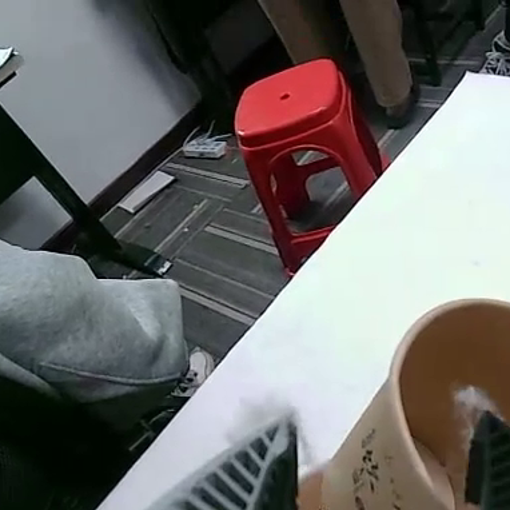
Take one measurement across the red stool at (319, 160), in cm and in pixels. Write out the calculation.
Real size ≈ 30.7 cm
Endpoints: (254, 185), (373, 140)
Size in pixels = √((373 - 254)² + (185 - 140)²) = 127 px
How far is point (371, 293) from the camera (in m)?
0.520
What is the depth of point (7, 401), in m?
0.472
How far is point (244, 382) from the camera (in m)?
0.515
